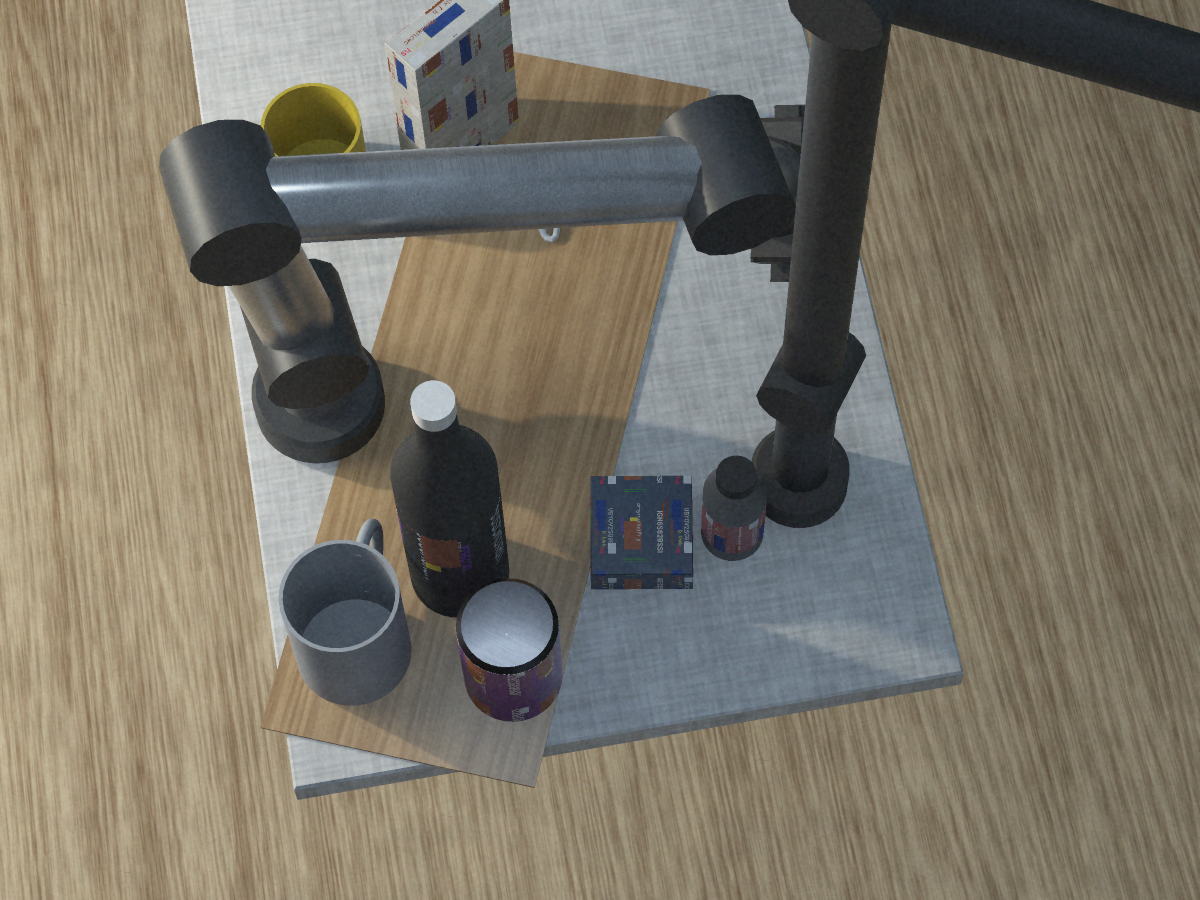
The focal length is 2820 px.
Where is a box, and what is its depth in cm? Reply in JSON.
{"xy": [641, 532], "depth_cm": 214.0}
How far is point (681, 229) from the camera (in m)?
2.286
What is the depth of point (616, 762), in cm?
295.8
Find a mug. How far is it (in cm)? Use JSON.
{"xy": [346, 614], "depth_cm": 214.3}
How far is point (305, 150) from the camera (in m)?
2.318
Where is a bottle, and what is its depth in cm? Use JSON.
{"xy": [733, 509], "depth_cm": 208.8}
